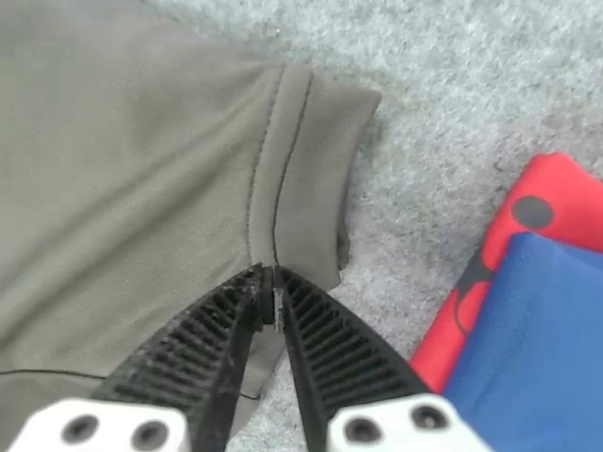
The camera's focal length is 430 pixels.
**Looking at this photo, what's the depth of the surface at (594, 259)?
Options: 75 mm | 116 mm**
116 mm

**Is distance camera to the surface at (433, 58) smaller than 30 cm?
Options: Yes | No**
Yes

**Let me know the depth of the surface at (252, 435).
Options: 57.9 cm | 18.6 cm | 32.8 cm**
18.6 cm

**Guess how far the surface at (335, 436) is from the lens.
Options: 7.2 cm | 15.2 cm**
7.2 cm

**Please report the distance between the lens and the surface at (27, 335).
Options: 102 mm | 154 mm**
154 mm

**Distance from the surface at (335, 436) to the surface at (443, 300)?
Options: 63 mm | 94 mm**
94 mm

